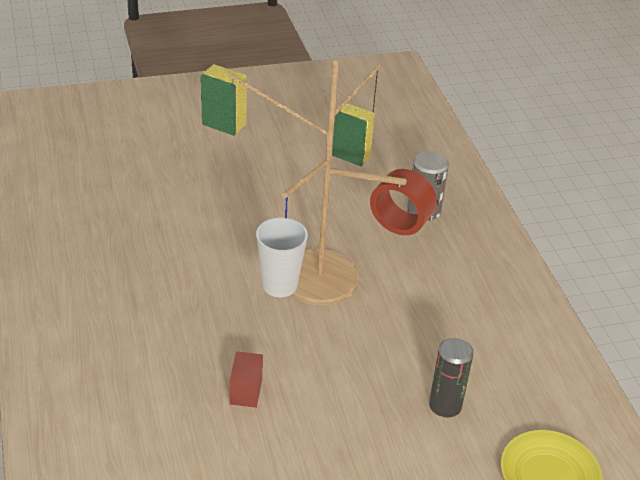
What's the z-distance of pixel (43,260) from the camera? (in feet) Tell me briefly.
Pixel (43,260) has a depth from the camera of 6.4 ft.
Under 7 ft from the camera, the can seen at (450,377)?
Yes
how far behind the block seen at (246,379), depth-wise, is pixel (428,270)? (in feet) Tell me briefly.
The front-to-back separation from the block seen at (246,379) back to pixel (428,270) is 1.0 ft.
